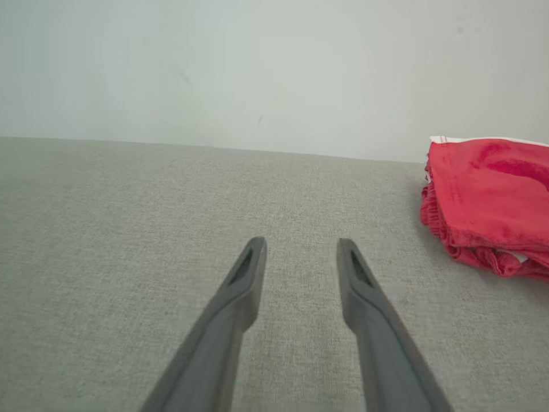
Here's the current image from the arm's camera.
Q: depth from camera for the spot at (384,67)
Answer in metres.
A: The spot at (384,67) sits about 0.513 metres away.
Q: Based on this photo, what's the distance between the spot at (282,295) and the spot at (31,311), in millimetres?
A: Just about 158 millimetres.
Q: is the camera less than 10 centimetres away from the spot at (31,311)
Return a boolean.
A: False
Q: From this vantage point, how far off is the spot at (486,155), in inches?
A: 9.6 inches or so.
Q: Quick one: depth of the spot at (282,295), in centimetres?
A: Roughly 19.2 centimetres.
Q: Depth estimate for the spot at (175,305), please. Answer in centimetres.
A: Its depth is about 18.7 centimetres.
